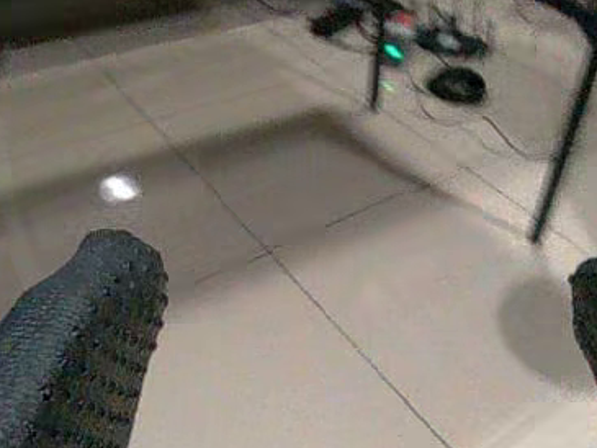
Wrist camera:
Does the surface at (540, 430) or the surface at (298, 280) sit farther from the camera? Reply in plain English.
Of the surface at (540, 430) and the surface at (298, 280), the one with the larger depth is the surface at (298, 280).
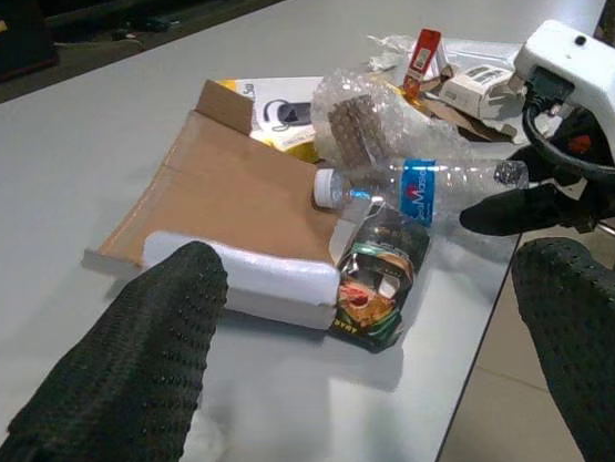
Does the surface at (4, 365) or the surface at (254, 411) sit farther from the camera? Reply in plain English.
Of the surface at (4, 365) and the surface at (254, 411), the one with the larger depth is the surface at (4, 365).
